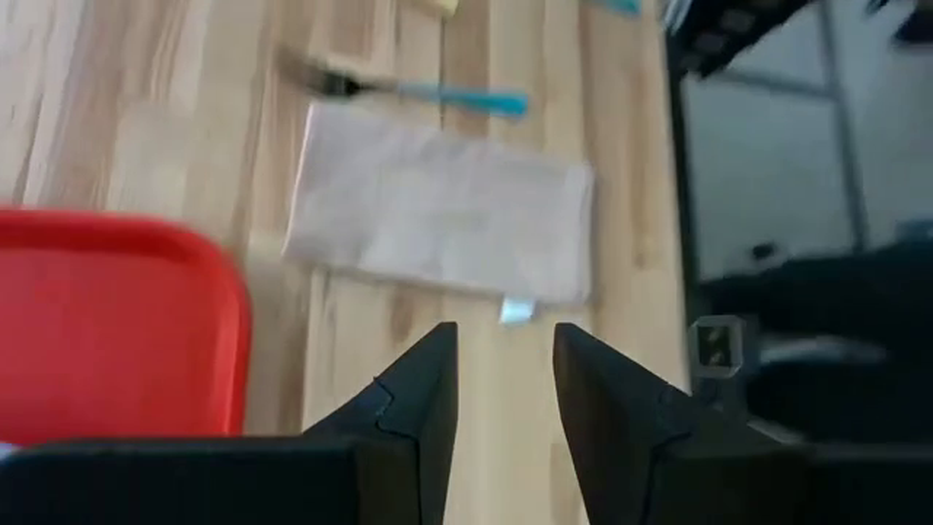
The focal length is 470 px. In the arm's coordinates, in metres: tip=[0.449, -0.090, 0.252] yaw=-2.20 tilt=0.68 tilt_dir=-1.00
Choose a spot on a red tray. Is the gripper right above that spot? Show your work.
Red tray: pixel (124, 305)
Where the gripper would land: (389, 385)
Gap right in the picture: about -0.172 m
Gap up in the picture: about 0.047 m
Picture right, in the arm's axes = (cos(yaw), sin(yaw)) = (cos(-2.20), sin(-2.20)) = (-0.589, -0.808)
Picture up, in the arm's axes = (-sin(yaw), cos(yaw)) = (0.808, -0.589)
Move = gap right * picture right + gap up * picture up = -0.172 * (-0.589, -0.808) + 0.047 * (0.808, -0.589) = (0.139, 0.111) m
Goal = tip + move = (0.449, -0.090) + (0.139, 0.111) = (0.588, 0.021) m
Distance to move = sqrt(0.139^2 + 0.111^2) = 0.178 m
Lined up (within 0.02 m)? 0.178 >= 0.02, so no
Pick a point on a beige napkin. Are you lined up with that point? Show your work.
Beige napkin: pixel (429, 206)
Where the gripper would land: (389, 385)
Gap right in the picture: about 0.024 m
Gap up in the picture: about 0.136 m
Picture right, in the arm's axes = (cos(yaw), sin(yaw)) = (cos(-2.20), sin(-2.20)) = (-0.589, -0.808)
Picture up, in the arm's axes = (-sin(yaw), cos(yaw)) = (0.808, -0.589)
Move = gap right * picture right + gap up * picture up = 0.024 * (-0.589, -0.808) + 0.136 * (0.808, -0.589) = (0.096, -0.099) m
Goal = tip + move = (0.449, -0.090) + (0.096, -0.099) = (0.545, -0.189) m
Distance to move = sqrt(0.096^2 + (-0.099)^2) = 0.138 m
Lined up (within 0.02 m)? 0.138 >= 0.02, so no
